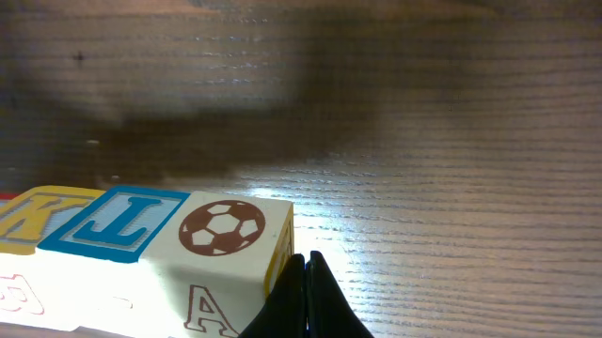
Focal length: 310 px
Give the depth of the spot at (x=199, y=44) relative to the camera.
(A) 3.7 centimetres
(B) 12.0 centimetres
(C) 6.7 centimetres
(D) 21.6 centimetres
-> (B)
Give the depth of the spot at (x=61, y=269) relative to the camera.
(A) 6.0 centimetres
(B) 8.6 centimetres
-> (B)
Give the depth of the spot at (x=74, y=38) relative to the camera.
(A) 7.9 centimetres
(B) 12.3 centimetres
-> (B)
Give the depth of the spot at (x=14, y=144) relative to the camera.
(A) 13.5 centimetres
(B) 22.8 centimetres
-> (A)
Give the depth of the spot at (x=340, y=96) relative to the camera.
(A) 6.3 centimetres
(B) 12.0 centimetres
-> (B)
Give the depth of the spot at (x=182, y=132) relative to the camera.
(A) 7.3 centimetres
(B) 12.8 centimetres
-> (B)
